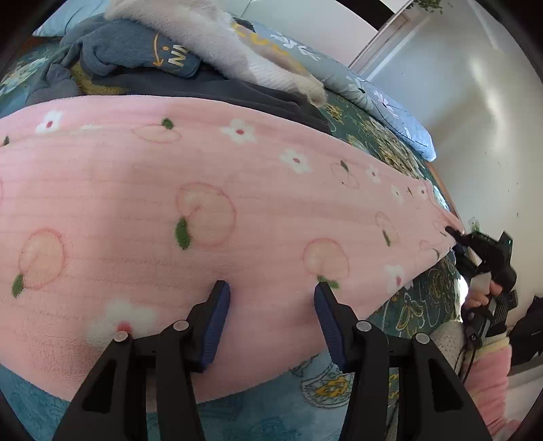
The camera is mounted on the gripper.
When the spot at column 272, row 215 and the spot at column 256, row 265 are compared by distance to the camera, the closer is the spot at column 256, row 265.
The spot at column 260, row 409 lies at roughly 9.7 cm from the camera.
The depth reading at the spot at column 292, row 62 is 40.5 cm.
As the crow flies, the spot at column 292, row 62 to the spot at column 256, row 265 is 54.4 cm.
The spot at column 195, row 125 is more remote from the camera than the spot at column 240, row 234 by 2.6 cm.
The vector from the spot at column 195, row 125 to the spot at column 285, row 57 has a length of 44.0 cm.
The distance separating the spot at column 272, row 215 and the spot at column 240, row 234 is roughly 3.0 cm.
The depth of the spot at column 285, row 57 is 39.5 cm.
